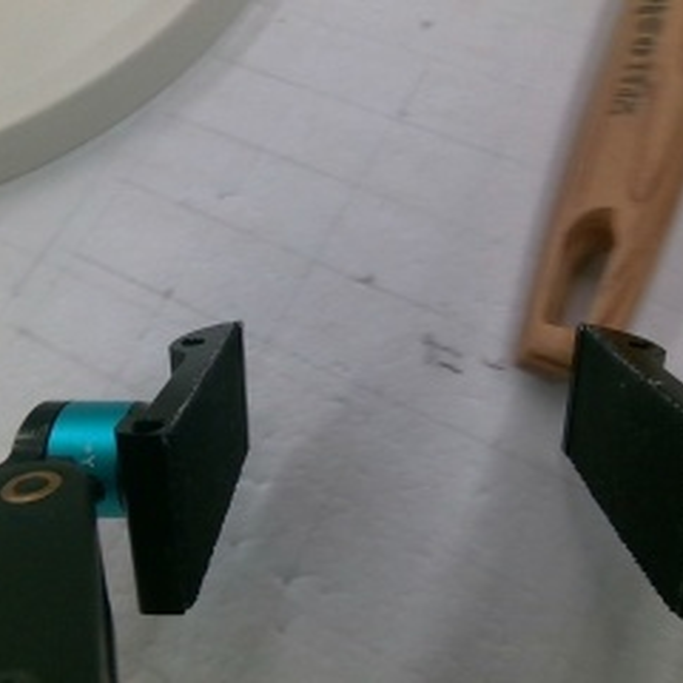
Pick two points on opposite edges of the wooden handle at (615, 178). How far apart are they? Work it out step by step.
Physical size: about 2.0 cm
Opposite edges: (571, 164), (676, 199)
Apparent size = sqrt((676 - 571)^2 + (199 - 164)^2) = 111 px
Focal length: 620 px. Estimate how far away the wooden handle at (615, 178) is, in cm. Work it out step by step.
Distance = focal length * physical size / apparent size = 620 * 2.0 / 111 = 11.2 cm
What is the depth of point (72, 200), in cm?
13.7
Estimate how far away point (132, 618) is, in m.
0.10
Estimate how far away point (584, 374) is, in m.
0.09
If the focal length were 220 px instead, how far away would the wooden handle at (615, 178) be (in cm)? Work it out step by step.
Distance = focal length * physical size / apparent size = 220 * 2.0 / 111 = 4.0 cm
